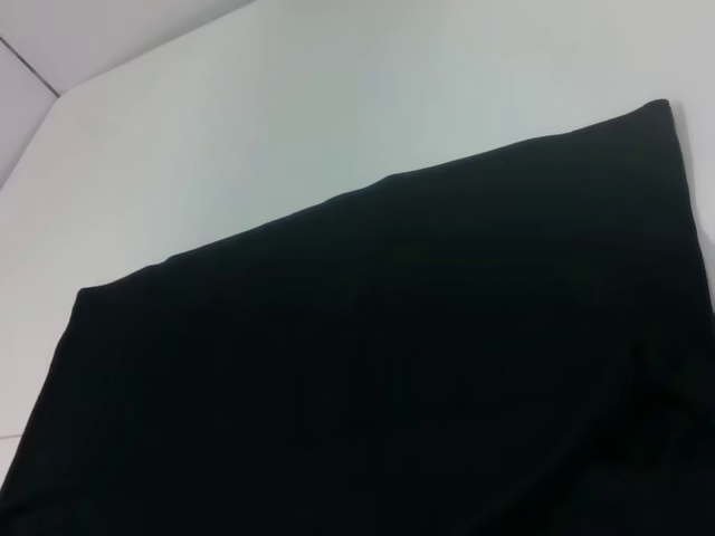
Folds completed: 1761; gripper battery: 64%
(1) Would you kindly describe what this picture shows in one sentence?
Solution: A large piece of black fabric, possibly a garment, is spread out on a plain white surface.
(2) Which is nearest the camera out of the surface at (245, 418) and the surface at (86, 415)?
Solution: surface at (245, 418)
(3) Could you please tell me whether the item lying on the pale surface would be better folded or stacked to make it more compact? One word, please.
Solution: Folded
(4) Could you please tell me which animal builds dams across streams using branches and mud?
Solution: Beavers build dams across streams using branches and mud.
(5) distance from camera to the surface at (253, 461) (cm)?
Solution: 42.0
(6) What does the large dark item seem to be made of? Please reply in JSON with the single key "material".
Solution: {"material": "fabric"}
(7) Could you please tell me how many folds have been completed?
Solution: 1761 folds have been completed.
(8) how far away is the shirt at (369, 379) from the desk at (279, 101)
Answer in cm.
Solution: 39.0
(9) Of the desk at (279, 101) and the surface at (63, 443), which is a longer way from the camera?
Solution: desk at (279, 101)
